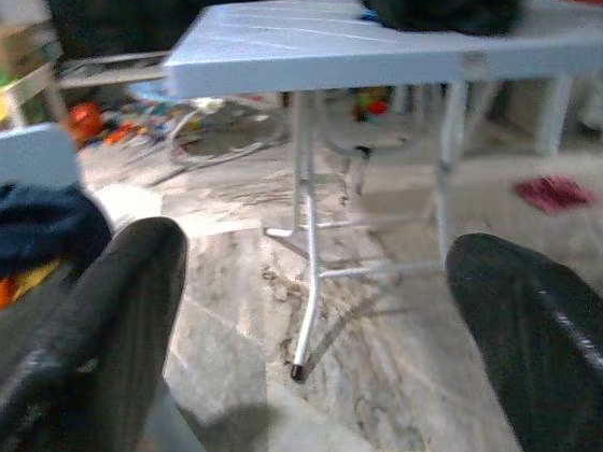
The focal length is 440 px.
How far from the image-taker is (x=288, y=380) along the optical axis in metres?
0.979

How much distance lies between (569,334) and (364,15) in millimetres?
784

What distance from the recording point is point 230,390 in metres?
0.965

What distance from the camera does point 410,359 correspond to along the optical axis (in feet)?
3.323

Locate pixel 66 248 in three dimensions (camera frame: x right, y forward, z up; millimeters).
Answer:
(-258, 472, -24)

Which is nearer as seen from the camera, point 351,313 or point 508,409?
point 508,409

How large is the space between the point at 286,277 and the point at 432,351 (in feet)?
1.453

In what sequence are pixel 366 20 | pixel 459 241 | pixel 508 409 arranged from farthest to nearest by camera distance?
1. pixel 366 20
2. pixel 459 241
3. pixel 508 409

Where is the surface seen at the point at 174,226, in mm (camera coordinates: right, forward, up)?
(-30, 102, 0)

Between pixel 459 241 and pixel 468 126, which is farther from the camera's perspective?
pixel 468 126

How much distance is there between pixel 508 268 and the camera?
0.081 m

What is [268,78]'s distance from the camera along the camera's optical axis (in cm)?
53.5

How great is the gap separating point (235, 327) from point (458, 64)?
0.817 metres

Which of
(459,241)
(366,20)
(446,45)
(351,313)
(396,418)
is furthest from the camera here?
(351,313)

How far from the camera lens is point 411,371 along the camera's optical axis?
98.6cm

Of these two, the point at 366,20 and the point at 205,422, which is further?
the point at 205,422

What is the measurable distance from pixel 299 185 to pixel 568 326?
3.201ft

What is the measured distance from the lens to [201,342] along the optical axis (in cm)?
107.7

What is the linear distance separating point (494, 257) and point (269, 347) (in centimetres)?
101.9

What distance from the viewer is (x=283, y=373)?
0.993m

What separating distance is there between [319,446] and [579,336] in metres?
0.902

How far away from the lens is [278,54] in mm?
541

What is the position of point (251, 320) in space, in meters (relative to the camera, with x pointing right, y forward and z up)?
(-0.130, 1.130, -0.243)
